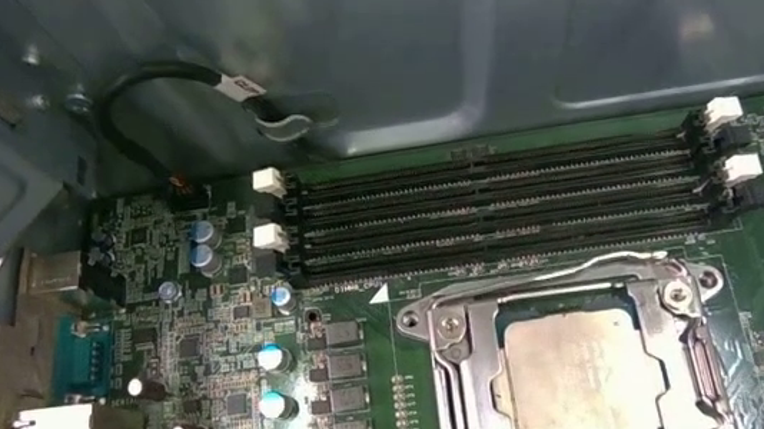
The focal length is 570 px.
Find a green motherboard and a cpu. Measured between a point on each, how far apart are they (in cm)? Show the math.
Green motherboard: at (205, 368), depth ≈ 19.0 cm
Cpu: at (583, 388), depth ≈ 16.6 cm
Gap across the image ≈ 11.9 cm
Depth gap = 19.0 - 16.6 = 2.4 cm
Total distance = √(gap across the image² + depth gap²) = √(11.9² + 2.4²) = 12.1 cm
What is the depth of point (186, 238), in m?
0.20
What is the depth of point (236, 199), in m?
0.21
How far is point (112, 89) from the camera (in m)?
0.15
